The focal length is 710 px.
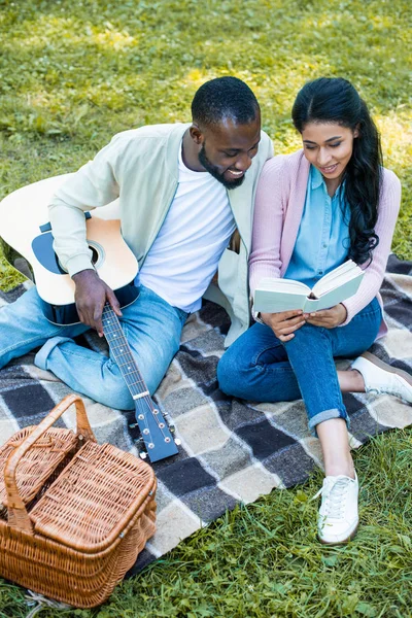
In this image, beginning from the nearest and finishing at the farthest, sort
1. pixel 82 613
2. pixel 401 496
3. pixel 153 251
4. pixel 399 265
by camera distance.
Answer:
pixel 82 613
pixel 401 496
pixel 153 251
pixel 399 265

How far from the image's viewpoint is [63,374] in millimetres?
3375

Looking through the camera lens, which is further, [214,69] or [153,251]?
[214,69]

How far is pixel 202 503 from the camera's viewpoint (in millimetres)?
2846

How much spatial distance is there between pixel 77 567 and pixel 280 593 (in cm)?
73

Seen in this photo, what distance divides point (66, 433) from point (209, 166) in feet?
4.27

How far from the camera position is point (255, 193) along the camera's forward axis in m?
3.27

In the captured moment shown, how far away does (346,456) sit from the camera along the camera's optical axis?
9.44 feet

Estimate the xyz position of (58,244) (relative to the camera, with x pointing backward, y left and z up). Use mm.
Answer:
(-3416, 709, 309)

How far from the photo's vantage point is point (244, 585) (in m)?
2.55

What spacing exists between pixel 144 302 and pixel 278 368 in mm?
742

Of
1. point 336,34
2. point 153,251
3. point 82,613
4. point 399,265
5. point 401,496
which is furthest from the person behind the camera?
point 336,34

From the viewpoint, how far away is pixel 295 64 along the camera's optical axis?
6465 millimetres

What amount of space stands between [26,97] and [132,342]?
131 inches

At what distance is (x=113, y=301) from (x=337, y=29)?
4.99m

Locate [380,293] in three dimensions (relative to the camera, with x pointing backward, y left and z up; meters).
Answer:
(-4.05, -0.99, 0.09)

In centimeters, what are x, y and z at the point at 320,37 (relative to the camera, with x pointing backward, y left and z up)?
(-687, -111, 262)

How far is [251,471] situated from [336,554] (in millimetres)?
516

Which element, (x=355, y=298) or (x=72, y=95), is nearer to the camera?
(x=355, y=298)

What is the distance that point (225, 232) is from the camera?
346 centimetres

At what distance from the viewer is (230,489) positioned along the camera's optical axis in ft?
9.60

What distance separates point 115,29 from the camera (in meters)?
6.90

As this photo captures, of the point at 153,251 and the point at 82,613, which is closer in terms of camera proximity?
the point at 82,613
